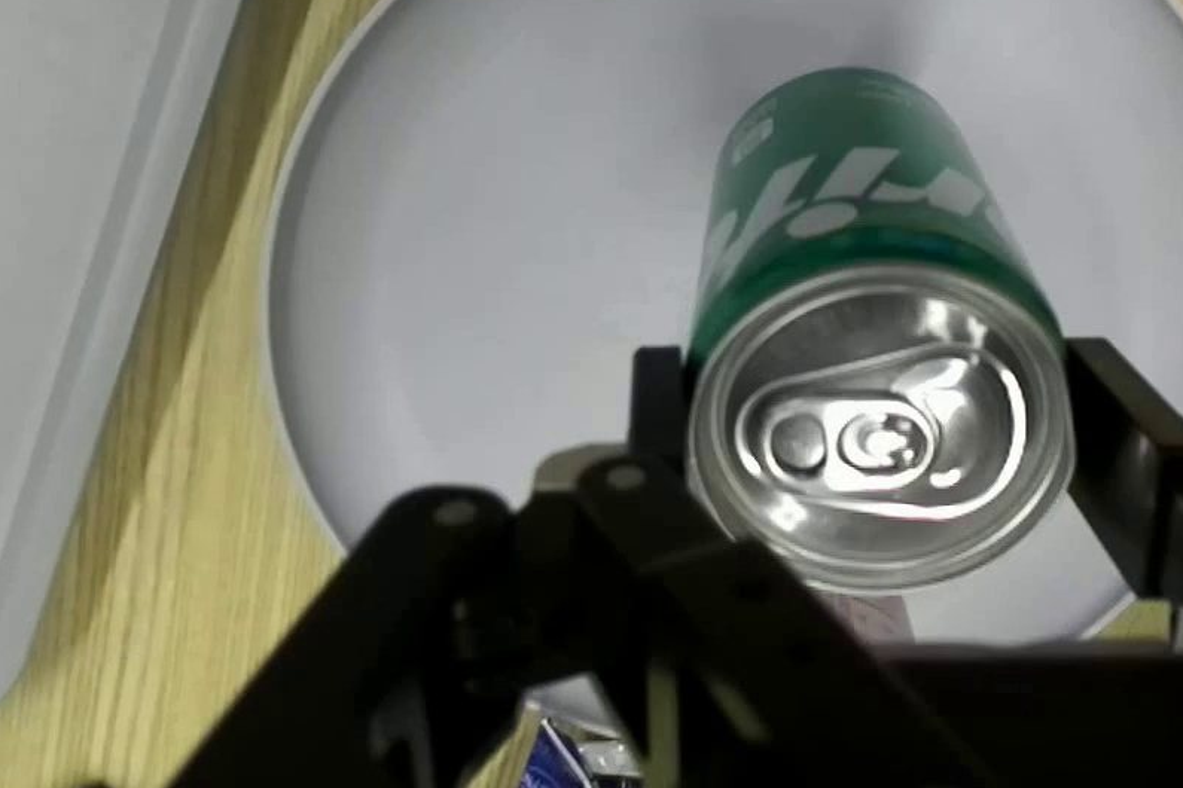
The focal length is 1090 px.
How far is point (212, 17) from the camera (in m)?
0.253
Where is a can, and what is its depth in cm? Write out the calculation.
Position in the image: (878, 399)
Opposite edges: (692, 333), (1056, 328)
Size in pixels = sqrt((1056 - 692)^2 + (333 - 328)^2) = 364 px
Actual size: about 5.0 cm
Depth = focal length * actual size / size in pixels = 1090 * 5.0 / 364 = 15.0 cm
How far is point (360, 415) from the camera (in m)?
0.301
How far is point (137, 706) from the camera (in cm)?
34.8
